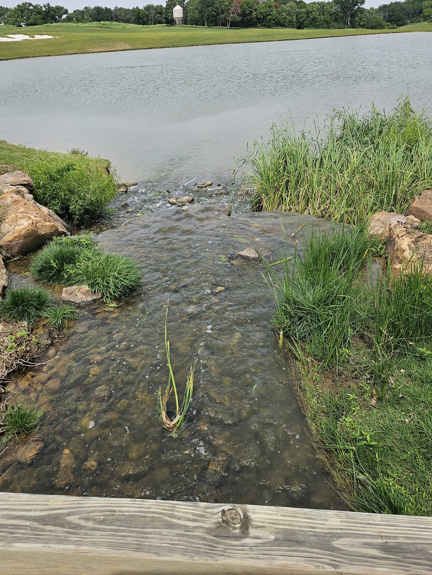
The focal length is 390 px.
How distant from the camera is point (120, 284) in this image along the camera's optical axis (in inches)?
221

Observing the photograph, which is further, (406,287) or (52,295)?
(52,295)

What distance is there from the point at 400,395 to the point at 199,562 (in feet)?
8.95

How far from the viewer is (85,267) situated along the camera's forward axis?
5877mm

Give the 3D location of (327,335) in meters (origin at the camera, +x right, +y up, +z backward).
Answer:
(1.24, -0.53, -4.35)

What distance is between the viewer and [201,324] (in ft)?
16.4

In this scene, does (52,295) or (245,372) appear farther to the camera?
(52,295)

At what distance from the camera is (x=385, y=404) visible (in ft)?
11.7

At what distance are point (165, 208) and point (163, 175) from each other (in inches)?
112

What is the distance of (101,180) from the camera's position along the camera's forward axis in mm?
8791

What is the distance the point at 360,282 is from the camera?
5.17m

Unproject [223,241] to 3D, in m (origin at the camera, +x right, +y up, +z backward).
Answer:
(0.14, 0.87, -7.27)

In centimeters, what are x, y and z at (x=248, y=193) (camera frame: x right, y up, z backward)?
(82, 240, -984)

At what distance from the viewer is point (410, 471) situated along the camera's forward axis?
2932 millimetres

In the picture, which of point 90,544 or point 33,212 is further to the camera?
point 33,212

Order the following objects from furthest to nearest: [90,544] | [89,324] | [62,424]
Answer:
[89,324] > [62,424] > [90,544]

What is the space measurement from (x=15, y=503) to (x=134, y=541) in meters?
0.57

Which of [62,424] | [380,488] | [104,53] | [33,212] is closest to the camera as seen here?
[380,488]

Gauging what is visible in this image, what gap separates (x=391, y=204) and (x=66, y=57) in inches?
1927

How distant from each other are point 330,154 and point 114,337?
6094 mm

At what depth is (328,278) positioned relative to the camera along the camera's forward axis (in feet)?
14.9

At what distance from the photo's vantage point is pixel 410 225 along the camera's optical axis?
6.32 meters

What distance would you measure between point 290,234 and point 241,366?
369cm
